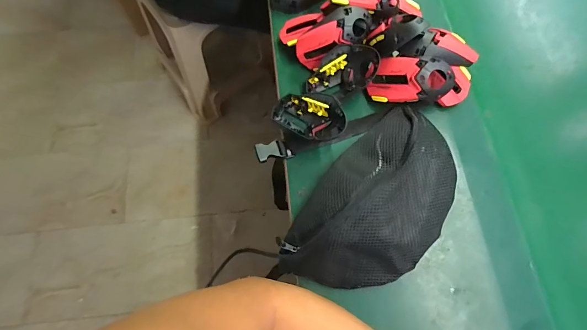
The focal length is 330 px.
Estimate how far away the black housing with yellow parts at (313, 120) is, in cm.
49.4
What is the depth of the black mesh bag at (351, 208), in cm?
42.4
